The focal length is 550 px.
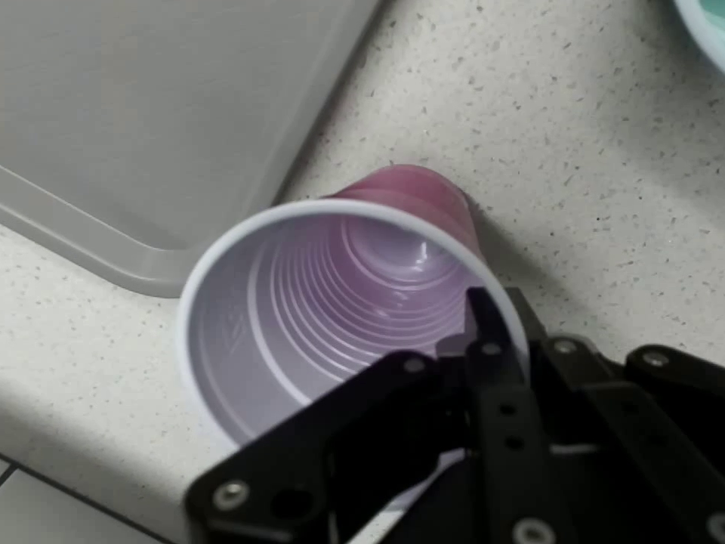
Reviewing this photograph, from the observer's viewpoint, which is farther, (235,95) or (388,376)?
(235,95)

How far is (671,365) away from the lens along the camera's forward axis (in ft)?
0.374

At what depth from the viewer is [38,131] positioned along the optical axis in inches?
11.18

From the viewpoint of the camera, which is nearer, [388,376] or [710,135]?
[388,376]

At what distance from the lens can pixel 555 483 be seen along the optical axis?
0.076 m

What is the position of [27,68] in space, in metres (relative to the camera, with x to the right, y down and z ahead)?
(-0.157, -0.096, 0.270)

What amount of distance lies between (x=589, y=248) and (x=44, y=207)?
0.276m

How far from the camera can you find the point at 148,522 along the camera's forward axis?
0.435m

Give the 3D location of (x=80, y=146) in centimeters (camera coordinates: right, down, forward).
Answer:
(-13.9, -6.2, 28.3)

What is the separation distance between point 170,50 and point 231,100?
33 mm

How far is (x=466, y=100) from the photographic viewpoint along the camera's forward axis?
0.767ft

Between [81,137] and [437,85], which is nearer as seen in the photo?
[437,85]

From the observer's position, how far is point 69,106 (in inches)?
10.82

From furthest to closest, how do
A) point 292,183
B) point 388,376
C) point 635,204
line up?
point 292,183 > point 635,204 > point 388,376

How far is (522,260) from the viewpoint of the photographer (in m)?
0.263

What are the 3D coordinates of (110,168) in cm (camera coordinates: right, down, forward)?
(-12.6, -5.2, 28.5)

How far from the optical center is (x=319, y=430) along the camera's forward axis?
0.329 feet

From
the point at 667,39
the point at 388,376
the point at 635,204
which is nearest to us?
the point at 388,376

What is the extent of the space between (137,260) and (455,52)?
194 millimetres

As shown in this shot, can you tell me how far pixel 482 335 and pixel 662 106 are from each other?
14.8 cm

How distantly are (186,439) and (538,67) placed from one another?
31.7 cm

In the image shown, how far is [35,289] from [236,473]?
0.307 meters

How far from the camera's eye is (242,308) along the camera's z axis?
0.593 ft
